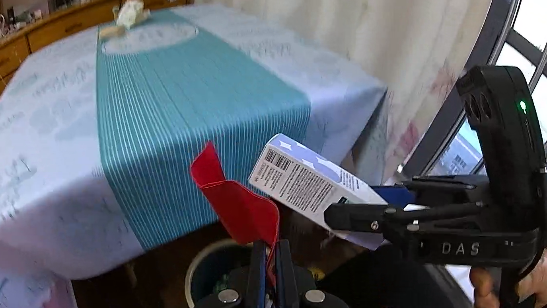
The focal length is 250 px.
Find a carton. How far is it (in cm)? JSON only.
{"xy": [301, 183], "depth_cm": 16.7}
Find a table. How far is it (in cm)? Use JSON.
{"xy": [146, 96], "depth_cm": 23.9}
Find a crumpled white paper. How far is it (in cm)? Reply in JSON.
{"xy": [129, 12], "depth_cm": 41.1}
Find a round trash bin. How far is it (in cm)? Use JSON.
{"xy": [202, 267], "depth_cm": 56.2}
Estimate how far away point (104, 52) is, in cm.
33.1
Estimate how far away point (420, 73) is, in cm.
33.1
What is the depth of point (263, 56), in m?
0.336
